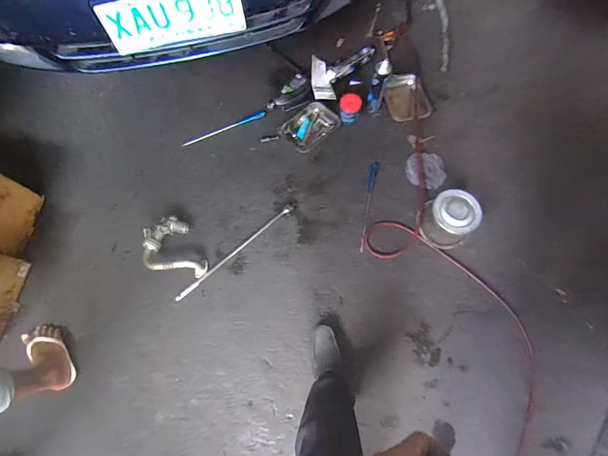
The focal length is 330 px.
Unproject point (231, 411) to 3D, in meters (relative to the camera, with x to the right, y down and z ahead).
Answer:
(-0.254, 0.645, 1.169)

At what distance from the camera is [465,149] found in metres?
1.506

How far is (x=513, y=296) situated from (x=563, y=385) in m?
0.438

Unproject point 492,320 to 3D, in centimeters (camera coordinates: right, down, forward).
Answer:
(68.1, 33.3, 119.9)

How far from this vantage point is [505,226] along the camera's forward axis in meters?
1.442

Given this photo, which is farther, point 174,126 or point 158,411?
point 174,126

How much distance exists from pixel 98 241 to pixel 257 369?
32.31 inches

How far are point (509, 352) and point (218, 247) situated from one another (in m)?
1.142

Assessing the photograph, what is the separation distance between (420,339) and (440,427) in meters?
0.278

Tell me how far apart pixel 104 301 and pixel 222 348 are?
48.3cm

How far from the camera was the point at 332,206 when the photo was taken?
138.7 centimetres

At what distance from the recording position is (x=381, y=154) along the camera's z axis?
4.746 feet

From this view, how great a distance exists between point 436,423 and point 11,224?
1.685 meters

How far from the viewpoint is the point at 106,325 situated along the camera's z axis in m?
1.227

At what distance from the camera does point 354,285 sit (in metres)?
1.265

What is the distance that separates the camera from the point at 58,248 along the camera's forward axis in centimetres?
133.9

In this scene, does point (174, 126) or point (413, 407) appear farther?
point (174, 126)

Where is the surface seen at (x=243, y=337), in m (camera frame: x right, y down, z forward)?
(-0.222, 0.405, 1.228)

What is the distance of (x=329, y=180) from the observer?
1425 mm

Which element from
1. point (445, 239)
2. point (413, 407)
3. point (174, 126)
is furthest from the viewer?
point (174, 126)

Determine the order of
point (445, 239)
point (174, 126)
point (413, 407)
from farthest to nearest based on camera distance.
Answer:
point (174, 126)
point (445, 239)
point (413, 407)

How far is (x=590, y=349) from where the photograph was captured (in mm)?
1287

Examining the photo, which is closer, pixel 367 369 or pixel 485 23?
pixel 367 369
